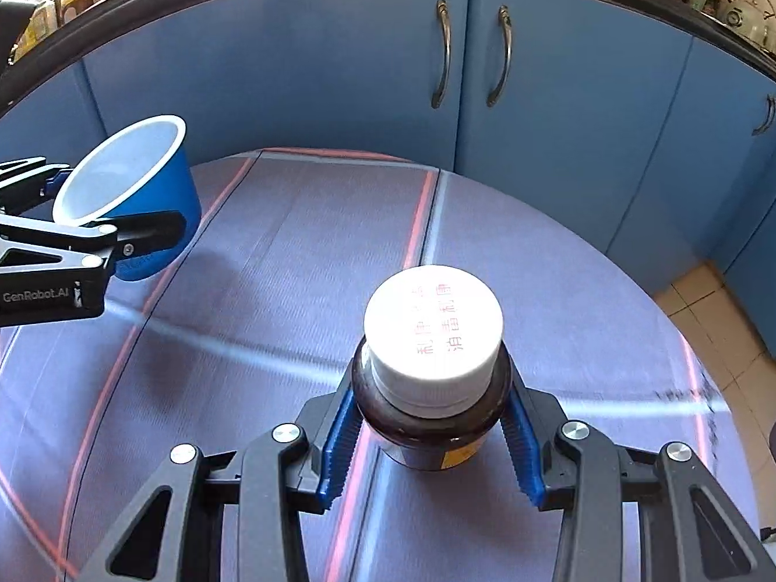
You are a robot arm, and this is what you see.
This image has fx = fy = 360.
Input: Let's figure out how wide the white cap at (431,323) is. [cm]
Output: 2.8 cm wide.
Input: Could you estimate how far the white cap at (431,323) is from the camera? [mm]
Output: Estimated at 73 mm.
